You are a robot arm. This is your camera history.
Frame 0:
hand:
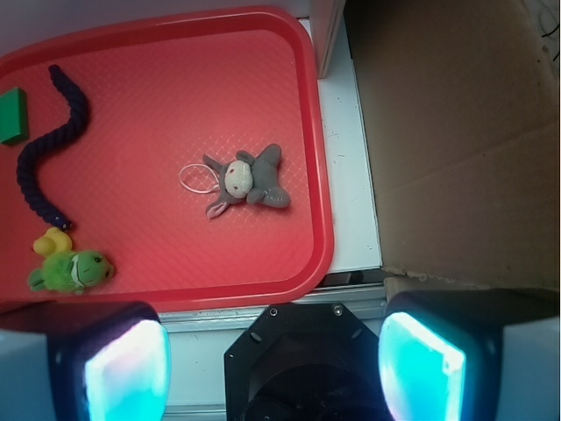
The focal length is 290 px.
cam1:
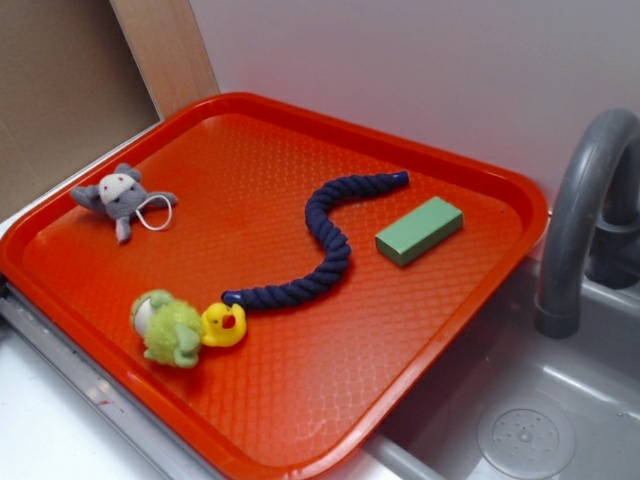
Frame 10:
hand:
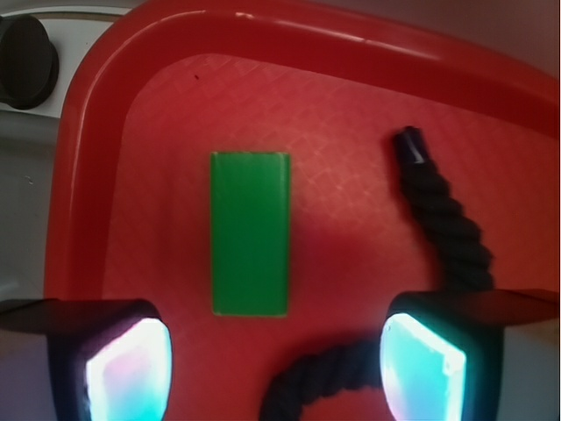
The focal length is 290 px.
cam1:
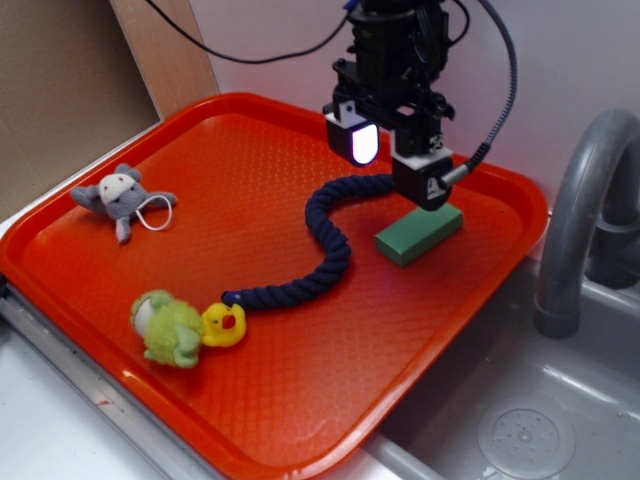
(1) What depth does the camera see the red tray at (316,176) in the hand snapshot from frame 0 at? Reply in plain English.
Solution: It's about 11.0 in away.
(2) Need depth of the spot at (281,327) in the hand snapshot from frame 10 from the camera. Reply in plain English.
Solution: Somewhere near 5.8 in.
